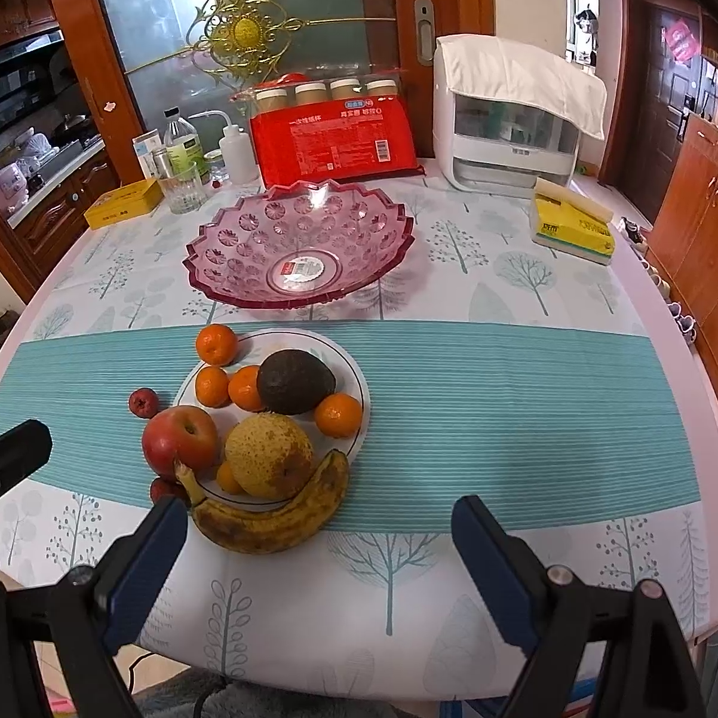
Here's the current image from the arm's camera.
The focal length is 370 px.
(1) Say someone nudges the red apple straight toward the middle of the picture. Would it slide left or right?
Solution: Right
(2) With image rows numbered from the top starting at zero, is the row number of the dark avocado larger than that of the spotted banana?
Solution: No
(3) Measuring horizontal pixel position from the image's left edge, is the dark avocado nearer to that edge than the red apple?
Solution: No
